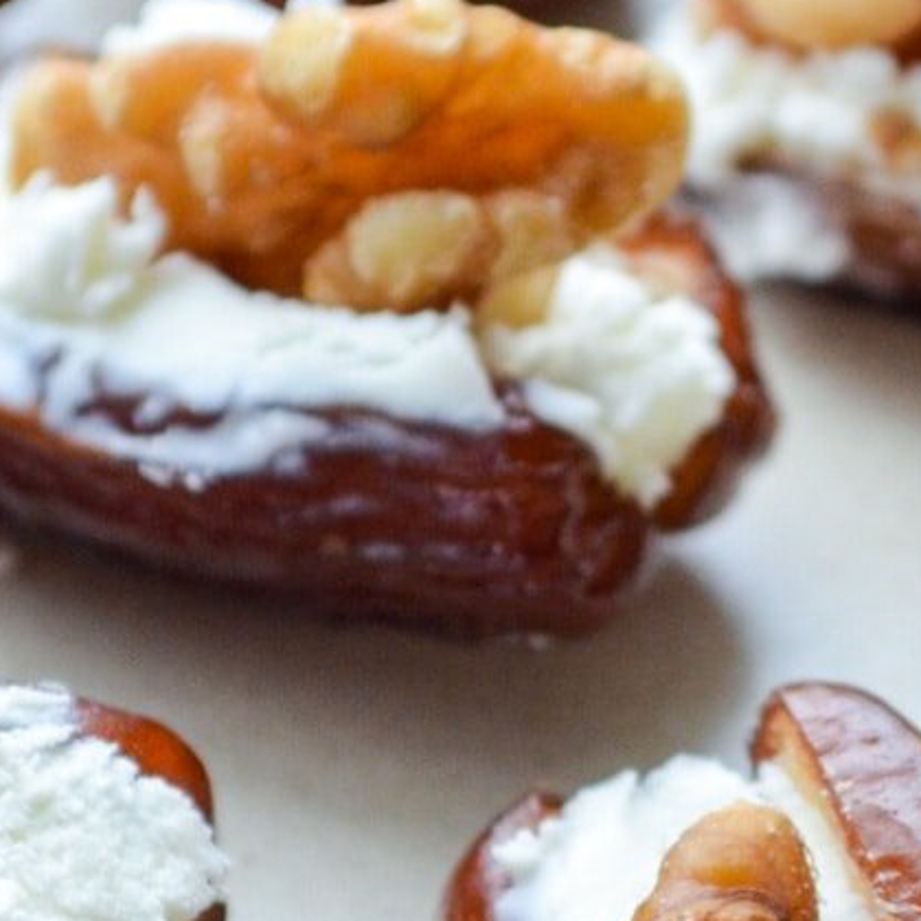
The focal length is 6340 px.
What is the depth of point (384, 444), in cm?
28.5
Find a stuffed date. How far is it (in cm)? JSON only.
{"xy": [310, 314], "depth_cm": 28.8}
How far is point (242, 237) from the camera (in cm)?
29.0
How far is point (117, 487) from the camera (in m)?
0.287
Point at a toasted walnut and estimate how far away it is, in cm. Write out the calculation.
Pixel: (369, 148)
Endpoints: (14, 132), (685, 156)
Size in pixels = √((685 − 14)² + (156 − 132)²) = 671 px
Real size ≈ 3.1 cm
Depth = focal length × real size / size in pixels = 6340 × 3.1 / 671 = 29.3 cm
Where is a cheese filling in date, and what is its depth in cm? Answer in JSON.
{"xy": [237, 340], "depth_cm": 28.8}
